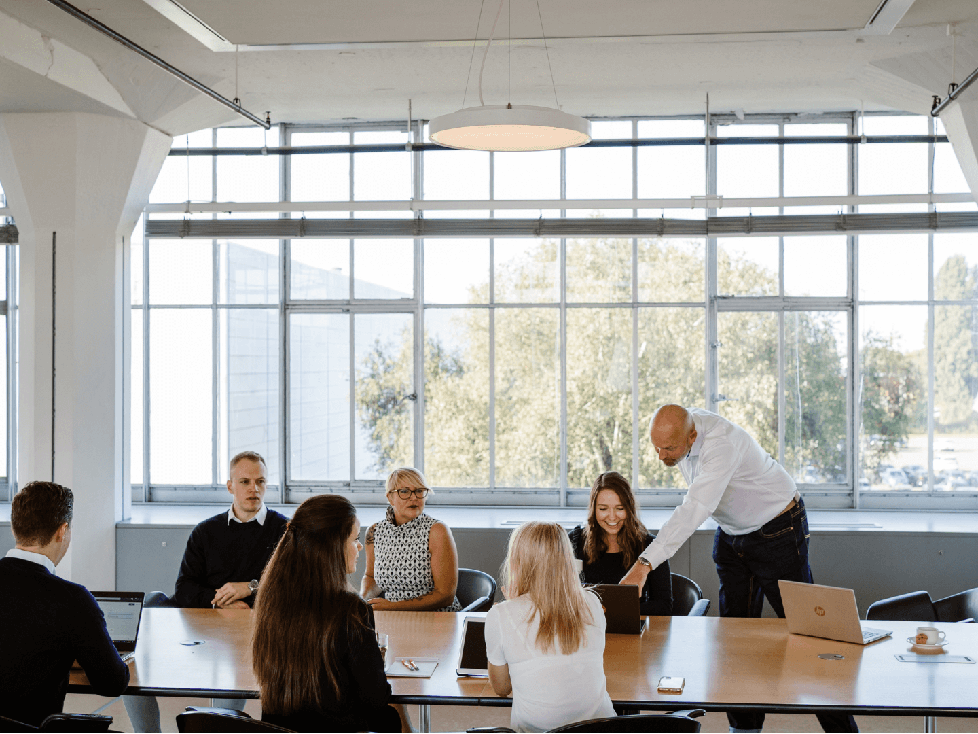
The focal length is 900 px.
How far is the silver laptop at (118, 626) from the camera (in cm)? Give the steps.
Opposite edges: (123, 591), (123, 654)
True size ≈ 26.2 cm
Size in the image = 654 - 591 = 63 px
Depth = focal length × true size / size in the image = 900 × 26.2 / 63 = 374.3 cm
